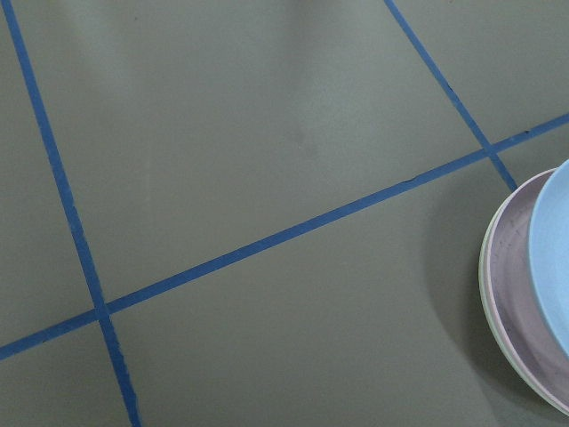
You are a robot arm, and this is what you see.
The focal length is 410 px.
Comparing the point at (499, 183) with the point at (483, 398), the object at greater depth is the point at (499, 183).
Comparing the point at (396, 115) with the point at (388, 413), the object at greater depth is the point at (396, 115).
Comparing the point at (476, 354) with the point at (352, 58), the object at greater depth is the point at (352, 58).
The point at (540, 350) is at a depth of 35.0 centimeters.
